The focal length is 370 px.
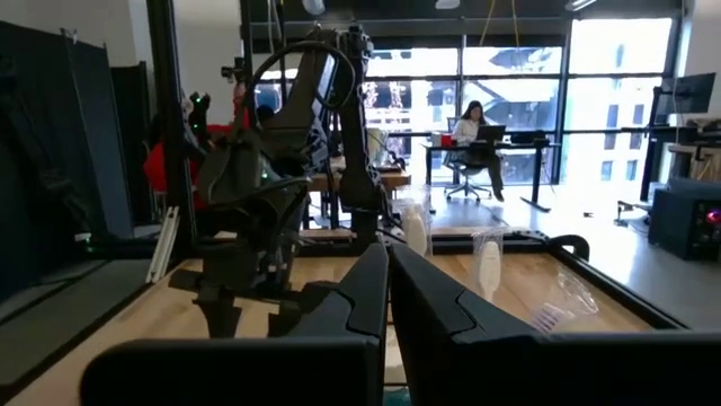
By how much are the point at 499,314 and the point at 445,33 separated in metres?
4.568

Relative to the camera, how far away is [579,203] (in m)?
3.826

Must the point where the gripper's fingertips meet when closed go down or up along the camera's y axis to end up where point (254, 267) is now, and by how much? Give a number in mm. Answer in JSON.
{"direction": "down", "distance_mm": 45}

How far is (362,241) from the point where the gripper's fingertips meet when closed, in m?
0.611

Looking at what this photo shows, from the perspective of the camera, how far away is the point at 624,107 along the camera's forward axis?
4105 millimetres

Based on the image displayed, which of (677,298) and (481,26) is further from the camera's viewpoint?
(481,26)

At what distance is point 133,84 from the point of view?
128.84 inches

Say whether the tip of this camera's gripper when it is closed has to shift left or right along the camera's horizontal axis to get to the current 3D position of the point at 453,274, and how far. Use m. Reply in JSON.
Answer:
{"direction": "right", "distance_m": 0.152}

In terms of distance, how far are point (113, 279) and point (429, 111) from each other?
3.535 m

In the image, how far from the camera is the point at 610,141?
13.715 ft

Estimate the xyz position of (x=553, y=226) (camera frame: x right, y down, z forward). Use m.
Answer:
(1.785, 0.241, 3.326)

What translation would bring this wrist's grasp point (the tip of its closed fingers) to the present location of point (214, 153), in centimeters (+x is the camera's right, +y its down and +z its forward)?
(-14.4, -6.1, 22.9)

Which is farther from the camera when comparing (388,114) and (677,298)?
(388,114)

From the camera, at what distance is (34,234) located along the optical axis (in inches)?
97.28

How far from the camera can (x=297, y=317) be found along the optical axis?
0.351m

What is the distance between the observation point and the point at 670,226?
9.000 ft

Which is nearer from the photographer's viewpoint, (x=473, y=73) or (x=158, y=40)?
(x=158, y=40)

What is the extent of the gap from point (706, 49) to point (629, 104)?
0.846 m

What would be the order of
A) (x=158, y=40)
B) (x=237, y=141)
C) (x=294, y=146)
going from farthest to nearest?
(x=158, y=40)
(x=294, y=146)
(x=237, y=141)

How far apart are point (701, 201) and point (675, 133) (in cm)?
100.8

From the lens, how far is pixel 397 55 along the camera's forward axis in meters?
4.211

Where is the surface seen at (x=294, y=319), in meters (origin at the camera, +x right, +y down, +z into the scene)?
(-0.061, 0.115, 0.352)

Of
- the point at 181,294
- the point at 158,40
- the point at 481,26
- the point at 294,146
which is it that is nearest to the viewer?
the point at 294,146

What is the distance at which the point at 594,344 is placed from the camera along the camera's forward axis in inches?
1.39

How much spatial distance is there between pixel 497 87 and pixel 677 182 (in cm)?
205.2

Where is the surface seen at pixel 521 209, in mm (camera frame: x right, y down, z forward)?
(1710, 100, 3834)

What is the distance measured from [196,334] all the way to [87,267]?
303.0cm
